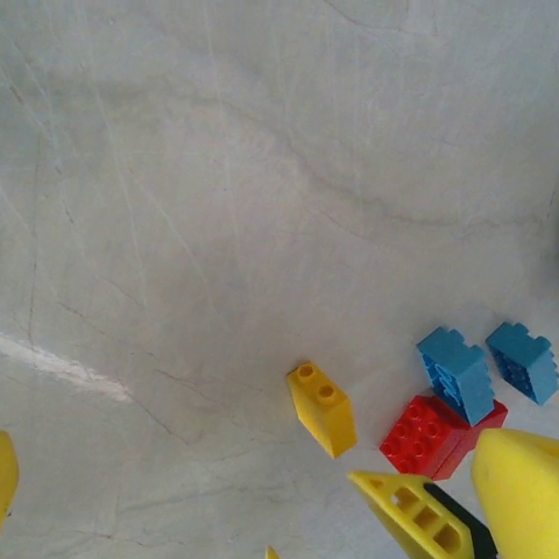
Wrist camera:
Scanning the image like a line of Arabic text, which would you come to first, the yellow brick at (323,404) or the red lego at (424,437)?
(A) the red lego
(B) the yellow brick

A

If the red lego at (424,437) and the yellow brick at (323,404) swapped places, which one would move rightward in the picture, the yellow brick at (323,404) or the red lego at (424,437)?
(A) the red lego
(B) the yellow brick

B

